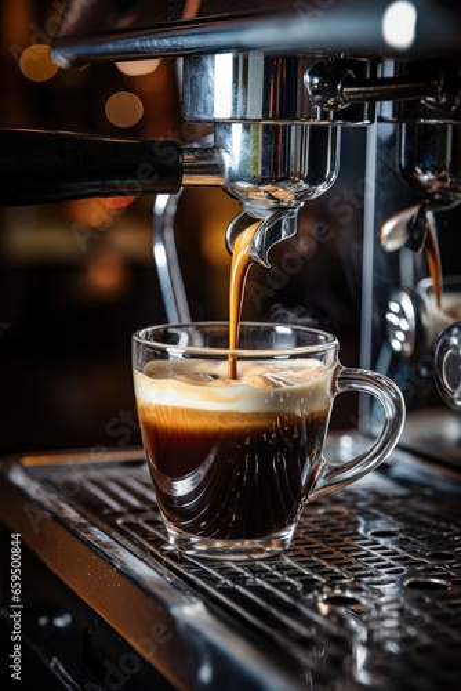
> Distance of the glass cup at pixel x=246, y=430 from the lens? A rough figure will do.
~69 cm
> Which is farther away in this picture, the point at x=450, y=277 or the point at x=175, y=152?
the point at x=450, y=277
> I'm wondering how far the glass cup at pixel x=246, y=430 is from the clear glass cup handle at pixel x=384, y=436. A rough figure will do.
~6 cm
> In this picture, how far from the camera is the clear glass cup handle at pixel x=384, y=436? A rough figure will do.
~73 cm
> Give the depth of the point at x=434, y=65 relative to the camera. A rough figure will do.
~69 cm
